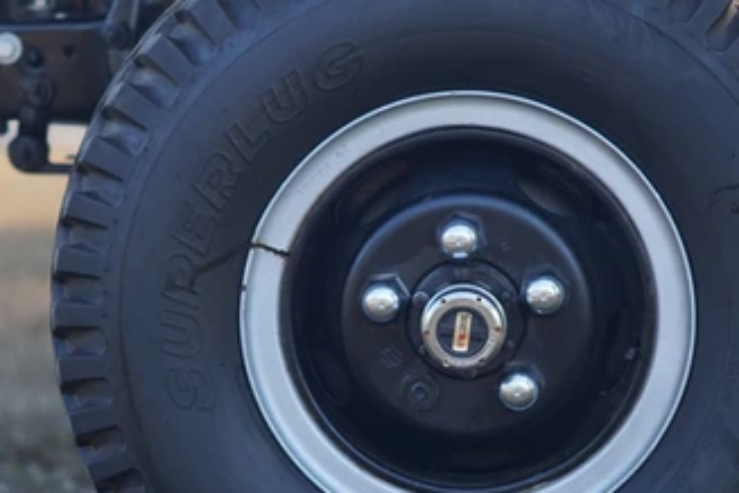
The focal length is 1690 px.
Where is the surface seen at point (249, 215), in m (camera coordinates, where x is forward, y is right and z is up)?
(2.44, -0.17, 0.04)

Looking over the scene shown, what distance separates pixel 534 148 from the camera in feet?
8.01

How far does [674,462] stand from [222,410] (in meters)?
0.65

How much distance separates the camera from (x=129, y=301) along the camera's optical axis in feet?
7.96

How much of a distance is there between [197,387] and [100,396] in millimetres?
140

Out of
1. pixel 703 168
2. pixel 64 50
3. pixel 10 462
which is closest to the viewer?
pixel 703 168

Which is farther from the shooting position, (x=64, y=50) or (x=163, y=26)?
(x=64, y=50)

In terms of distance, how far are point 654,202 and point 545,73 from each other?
242mm

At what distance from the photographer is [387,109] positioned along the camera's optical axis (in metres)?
2.44

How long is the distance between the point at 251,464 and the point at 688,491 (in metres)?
0.62

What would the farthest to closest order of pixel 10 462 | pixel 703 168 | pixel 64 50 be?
pixel 10 462 > pixel 64 50 > pixel 703 168

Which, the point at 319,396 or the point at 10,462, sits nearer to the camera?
the point at 319,396

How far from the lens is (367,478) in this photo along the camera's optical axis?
2442 mm

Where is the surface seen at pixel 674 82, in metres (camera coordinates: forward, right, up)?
(2.38, 0.43, 0.23)

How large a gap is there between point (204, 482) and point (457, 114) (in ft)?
2.11

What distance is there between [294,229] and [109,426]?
389mm

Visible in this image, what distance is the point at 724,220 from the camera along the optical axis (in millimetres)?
2378

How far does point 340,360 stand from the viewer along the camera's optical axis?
2.56m

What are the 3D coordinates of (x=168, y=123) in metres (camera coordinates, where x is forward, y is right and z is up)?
(2.42, -0.29, 0.18)

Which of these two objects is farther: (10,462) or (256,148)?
(10,462)

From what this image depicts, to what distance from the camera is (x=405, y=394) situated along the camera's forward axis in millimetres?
2477

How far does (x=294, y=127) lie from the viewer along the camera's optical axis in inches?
95.8

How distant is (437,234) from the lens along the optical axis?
246 centimetres
